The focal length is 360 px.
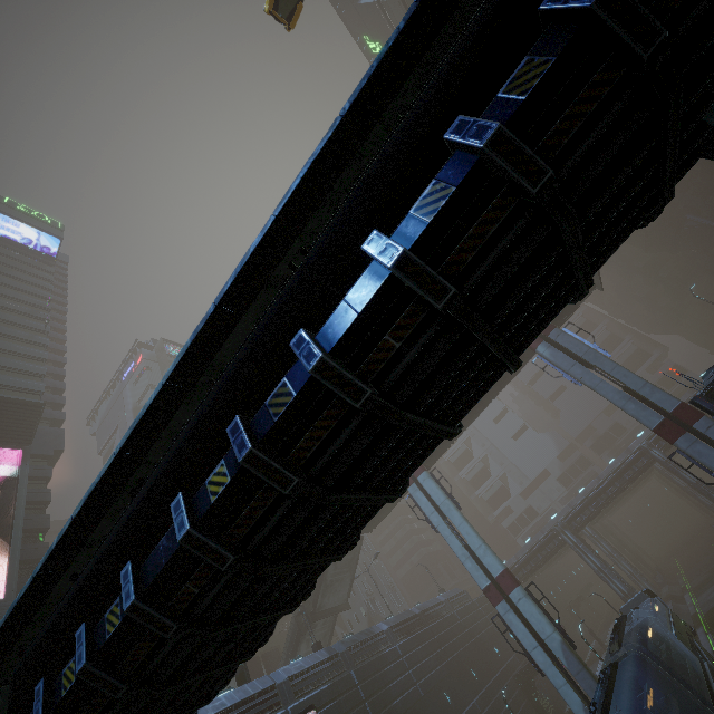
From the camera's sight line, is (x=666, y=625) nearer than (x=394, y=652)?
Yes

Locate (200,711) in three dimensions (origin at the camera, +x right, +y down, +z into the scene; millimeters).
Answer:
(-8267, 18681, 18828)

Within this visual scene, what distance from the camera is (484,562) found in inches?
907

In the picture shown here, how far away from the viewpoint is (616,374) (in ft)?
71.4

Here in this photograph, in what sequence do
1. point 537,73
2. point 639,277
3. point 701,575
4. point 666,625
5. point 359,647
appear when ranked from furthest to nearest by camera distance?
point 639,277
point 701,575
point 359,647
point 666,625
point 537,73

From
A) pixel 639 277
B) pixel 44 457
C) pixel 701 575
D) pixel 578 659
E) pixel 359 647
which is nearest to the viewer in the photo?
pixel 578 659

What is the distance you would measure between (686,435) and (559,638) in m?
13.1

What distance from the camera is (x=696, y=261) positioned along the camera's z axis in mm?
54750

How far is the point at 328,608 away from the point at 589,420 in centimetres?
7084

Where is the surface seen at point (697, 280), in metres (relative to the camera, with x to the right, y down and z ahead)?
(54.98, -12.33, 57.59)

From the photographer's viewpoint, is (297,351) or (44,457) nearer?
(297,351)

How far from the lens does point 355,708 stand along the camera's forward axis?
23.5 meters

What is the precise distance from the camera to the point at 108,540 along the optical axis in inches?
199

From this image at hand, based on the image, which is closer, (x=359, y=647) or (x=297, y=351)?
(x=297, y=351)

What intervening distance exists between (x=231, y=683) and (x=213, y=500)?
47954 mm

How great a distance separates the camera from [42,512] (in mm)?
34531

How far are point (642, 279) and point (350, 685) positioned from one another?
74.9 metres

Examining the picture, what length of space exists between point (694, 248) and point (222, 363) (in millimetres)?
69620

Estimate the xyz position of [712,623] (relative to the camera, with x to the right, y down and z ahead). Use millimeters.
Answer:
(31710, 23745, 31859)

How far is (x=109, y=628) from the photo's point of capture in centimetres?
484

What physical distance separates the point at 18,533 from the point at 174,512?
37.2 metres

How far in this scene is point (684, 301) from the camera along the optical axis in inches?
2516

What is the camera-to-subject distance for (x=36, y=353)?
41281mm
